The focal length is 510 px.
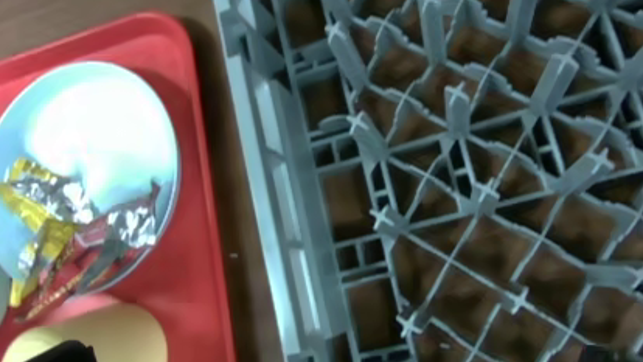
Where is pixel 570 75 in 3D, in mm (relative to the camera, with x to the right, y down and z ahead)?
(126, -53, 251)

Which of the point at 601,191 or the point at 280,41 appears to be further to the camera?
the point at 280,41

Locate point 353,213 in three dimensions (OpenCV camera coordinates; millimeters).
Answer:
(22, 22, 344)

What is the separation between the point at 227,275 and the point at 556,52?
0.882 feet

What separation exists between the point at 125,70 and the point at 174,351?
21.6 centimetres

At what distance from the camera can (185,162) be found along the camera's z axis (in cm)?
39.0

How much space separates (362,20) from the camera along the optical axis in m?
0.351

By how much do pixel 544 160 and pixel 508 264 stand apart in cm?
6.8

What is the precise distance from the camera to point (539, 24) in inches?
12.92

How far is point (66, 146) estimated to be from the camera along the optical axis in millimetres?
419

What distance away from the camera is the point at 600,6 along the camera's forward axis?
0.306 metres

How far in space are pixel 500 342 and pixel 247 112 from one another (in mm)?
204

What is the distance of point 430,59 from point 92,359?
281mm

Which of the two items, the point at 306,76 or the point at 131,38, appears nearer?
the point at 306,76

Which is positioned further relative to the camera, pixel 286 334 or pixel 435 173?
pixel 435 173

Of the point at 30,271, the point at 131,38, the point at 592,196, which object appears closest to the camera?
the point at 592,196

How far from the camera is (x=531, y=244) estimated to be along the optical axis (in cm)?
30.4

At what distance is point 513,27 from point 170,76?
25.9cm

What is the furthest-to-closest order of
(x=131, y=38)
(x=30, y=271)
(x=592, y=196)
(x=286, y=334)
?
1. (x=131, y=38)
2. (x=30, y=271)
3. (x=592, y=196)
4. (x=286, y=334)

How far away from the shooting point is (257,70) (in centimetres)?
29.8

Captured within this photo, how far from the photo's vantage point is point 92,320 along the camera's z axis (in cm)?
33.9

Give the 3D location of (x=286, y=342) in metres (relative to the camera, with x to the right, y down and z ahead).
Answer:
(-0.017, 0.079, 0.247)

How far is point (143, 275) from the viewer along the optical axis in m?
0.385
